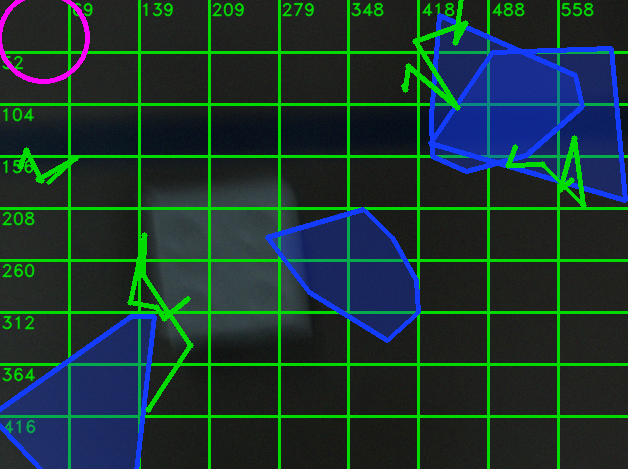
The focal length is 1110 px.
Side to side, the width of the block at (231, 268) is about 3.3 cm.
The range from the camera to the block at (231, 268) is 24.3 cm.
